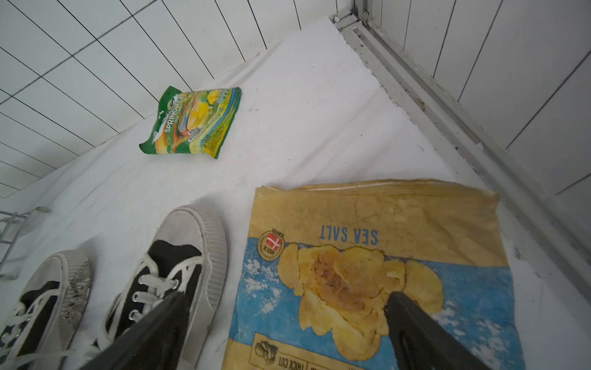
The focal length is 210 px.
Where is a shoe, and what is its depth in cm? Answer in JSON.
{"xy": [183, 264], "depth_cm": 20.7}
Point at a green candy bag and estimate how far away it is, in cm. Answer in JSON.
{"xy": [195, 114], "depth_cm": 35.0}
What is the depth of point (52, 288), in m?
0.265
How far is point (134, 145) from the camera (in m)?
0.424
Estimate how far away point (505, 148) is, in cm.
22.2
